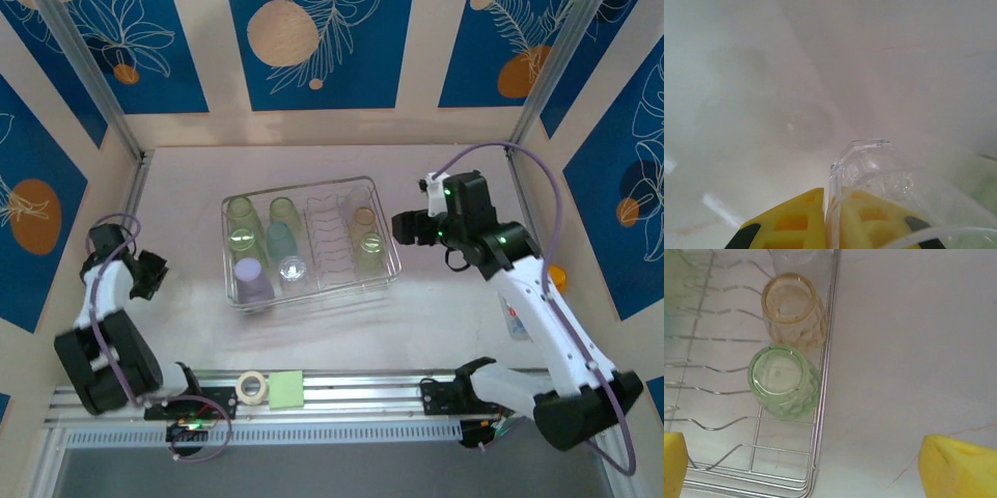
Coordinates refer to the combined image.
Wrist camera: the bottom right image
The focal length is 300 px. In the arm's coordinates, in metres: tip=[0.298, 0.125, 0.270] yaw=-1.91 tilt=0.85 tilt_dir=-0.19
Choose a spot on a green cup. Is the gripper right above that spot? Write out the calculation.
Green cup: at (781, 378)
Spot straight below the gripper: (839, 454)
Gap right in the image ≈ -0.044 m
Gap up in the image ≈ 0.062 m
Image right, in the arm's axes = (cos(yaw), sin(yaw)) = (cos(-1.91), sin(-1.91)) = (-0.333, -0.943)
Image up, in the arm's axes = (-sin(yaw), cos(yaw)) = (0.943, -0.333)
Move = gap right × image right + gap up × image up = -0.044 × (-0.333, -0.943) + 0.062 × (0.943, -0.333) = (0.073, 0.021) m
New position = tip + move = (0.298, 0.125) + (0.073, 0.021) = (0.371, 0.146) m
Distance to move = √(0.073² + 0.021²) = 0.076 m
Lined up (within 0.02 m)? 0.076 ≥ 0.02, so no
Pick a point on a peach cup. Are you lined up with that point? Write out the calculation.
Peach cup: at (792, 308)
Spot straight below the gripper: (839, 454)
Gap right in the image ≈ -0.035 m
Gap up in the image ≈ 0.132 m
Image right, in the arm's axes = (cos(yaw), sin(yaw)) = (cos(-1.91), sin(-1.91)) = (-0.333, -0.943)
Image up, in the arm's axes = (-sin(yaw), cos(yaw)) = (0.943, -0.333)
Move = gap right × image right + gap up × image up = -0.035 × (-0.333, -0.943) + 0.132 × (0.943, -0.333) = (0.136, -0.011) m
New position = tip + move = (0.298, 0.125) + (0.136, -0.011) = (0.434, 0.114) m
Distance to move = √(0.136² + (-0.011)²) = 0.136 m
Lined up (within 0.02 m)? 0.136 ≥ 0.02, so no
